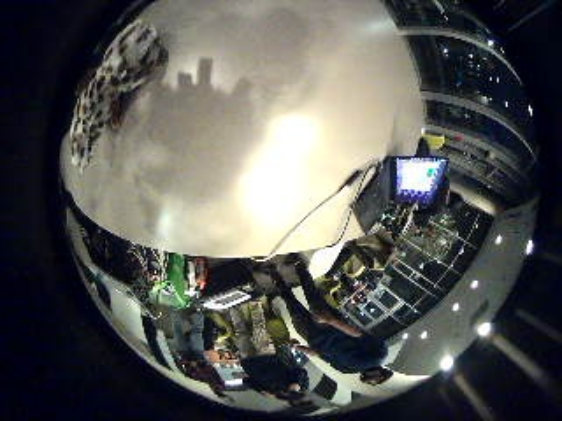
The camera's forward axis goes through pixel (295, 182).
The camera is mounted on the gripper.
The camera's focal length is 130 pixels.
- Camera distance of the surface at (322, 265)?
- Seen from the camera, the surface at (322, 265) lies at a depth of 131.9cm.
- Camera distance of the surface at (390, 278)?
- Seen from the camera, the surface at (390, 278) lies at a depth of 396.2cm.
- Camera distance of the surface at (288, 279)?
- Seen from the camera, the surface at (288, 279) lies at a depth of 166.3cm.
